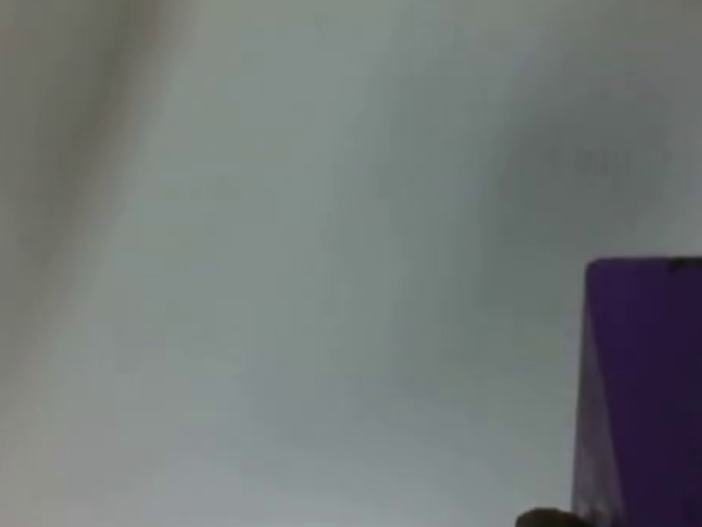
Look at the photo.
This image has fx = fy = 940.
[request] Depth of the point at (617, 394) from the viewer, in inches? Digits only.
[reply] 4.4
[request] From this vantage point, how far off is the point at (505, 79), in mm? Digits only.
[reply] 300
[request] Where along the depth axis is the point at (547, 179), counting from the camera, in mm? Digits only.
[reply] 295
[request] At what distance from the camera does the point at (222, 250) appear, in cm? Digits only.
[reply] 29.9
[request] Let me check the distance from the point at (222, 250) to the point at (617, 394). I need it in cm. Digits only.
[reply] 20.1
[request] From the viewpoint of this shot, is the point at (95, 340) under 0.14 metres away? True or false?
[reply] False
